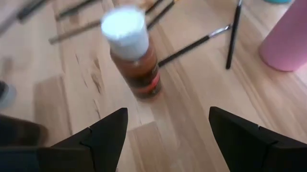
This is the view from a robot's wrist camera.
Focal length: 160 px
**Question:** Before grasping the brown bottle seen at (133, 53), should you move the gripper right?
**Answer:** no

